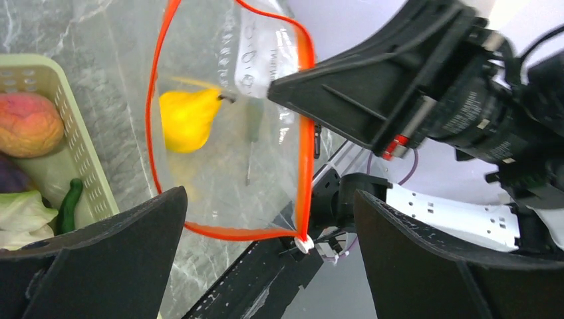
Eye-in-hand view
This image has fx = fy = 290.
What's the lateral misalignment of the yellow pear relative to the jaws in cm? A rough figure will do.

left by 10 cm

how much further forward from the jaw tips to the yellow pear
Use cm. A rough figure will do.

15 cm

